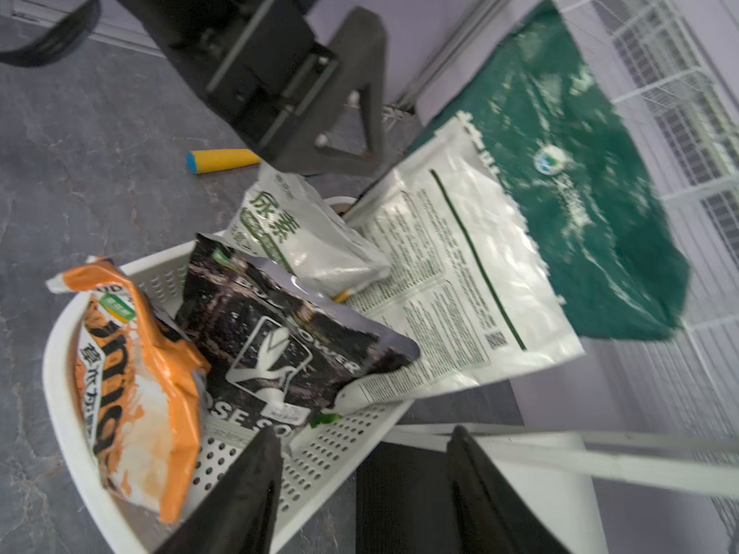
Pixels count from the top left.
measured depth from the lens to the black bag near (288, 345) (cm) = 25
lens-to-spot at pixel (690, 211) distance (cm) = 40
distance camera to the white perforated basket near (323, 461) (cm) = 31
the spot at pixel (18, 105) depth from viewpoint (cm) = 30
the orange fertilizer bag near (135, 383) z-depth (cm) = 18
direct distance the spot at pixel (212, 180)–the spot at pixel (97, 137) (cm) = 12
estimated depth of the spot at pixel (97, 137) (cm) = 33
